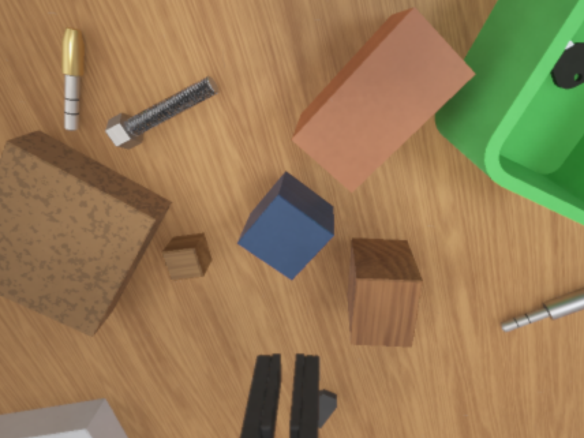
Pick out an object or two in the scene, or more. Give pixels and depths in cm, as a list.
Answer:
- plug (73, 75): 19.4 cm
- bolt (134, 127): 19.8 cm
- cube (288, 227): 19.0 cm
- box (60, 232): 21.7 cm
- block (381, 98): 14.0 cm

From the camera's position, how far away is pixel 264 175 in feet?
0.71

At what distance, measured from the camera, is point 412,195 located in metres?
0.21

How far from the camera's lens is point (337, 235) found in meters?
0.23

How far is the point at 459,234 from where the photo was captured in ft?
0.73

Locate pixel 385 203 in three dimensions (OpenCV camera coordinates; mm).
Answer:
(56, -10, 217)

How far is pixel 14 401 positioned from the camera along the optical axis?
0.32m

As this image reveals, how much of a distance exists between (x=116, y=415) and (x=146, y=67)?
0.850ft

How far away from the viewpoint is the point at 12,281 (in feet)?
0.77

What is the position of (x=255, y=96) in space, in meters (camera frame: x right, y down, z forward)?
(-0.018, -0.066, 0.196)

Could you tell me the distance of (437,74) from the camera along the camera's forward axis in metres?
0.13

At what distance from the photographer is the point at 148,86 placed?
0.655 ft
